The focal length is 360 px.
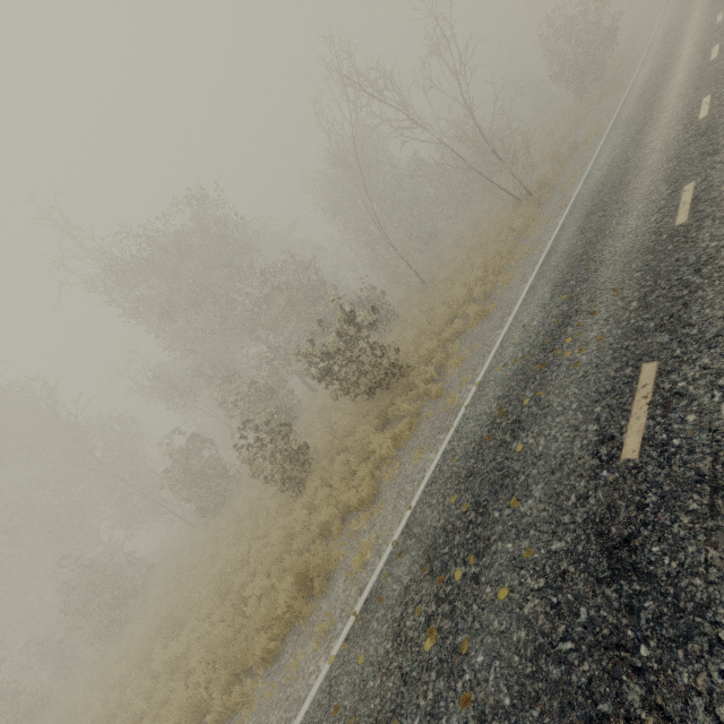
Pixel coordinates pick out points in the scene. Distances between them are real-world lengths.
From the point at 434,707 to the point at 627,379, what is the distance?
14.5ft

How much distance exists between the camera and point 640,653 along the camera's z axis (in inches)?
109

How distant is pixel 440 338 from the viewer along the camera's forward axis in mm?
12320

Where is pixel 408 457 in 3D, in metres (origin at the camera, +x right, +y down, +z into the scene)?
(1.10, 2.23, 8.45)

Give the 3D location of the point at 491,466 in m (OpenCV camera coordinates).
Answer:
(2.02, 1.64, 5.66)

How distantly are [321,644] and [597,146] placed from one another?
19548 millimetres

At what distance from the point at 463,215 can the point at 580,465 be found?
3067cm

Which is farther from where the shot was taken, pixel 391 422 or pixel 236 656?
pixel 391 422

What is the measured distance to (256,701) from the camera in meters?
6.32

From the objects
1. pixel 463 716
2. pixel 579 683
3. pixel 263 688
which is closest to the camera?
pixel 579 683

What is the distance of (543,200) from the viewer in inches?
591

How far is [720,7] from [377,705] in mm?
26312

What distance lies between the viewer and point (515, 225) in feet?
47.8

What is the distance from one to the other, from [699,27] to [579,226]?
47.3 ft

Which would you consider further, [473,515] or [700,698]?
[473,515]

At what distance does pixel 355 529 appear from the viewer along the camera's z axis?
783 centimetres

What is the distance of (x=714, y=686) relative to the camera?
2.39 meters

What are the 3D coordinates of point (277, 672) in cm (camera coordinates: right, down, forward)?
(-151, 555, 647)

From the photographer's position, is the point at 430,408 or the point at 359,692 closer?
the point at 359,692

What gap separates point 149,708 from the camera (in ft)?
30.0

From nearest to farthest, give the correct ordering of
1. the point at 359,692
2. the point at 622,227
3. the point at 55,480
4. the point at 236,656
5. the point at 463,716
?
the point at 463,716 < the point at 359,692 < the point at 236,656 < the point at 622,227 < the point at 55,480

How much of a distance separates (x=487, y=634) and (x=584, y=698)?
108cm

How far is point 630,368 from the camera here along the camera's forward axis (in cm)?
488
